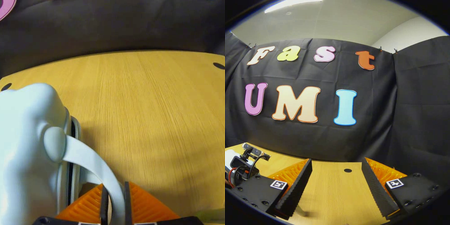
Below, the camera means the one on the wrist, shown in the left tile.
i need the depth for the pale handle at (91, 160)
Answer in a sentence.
Seen from the camera, the pale handle at (91, 160) lies at a depth of 4.9 inches.
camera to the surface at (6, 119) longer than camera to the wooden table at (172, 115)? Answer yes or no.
no
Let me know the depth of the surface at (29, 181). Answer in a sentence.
From the look of it, the surface at (29, 181) is 3.5 inches from the camera.
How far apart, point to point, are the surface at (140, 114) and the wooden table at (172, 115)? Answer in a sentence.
The straight-line distance between the surface at (140, 114) and the wooden table at (172, 115) is 2.6 inches.
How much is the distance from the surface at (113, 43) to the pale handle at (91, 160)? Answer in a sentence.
A string stretched from the surface at (113, 43) to the pale handle at (91, 160) would measure 19.7 inches.
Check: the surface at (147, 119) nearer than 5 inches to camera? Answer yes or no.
no
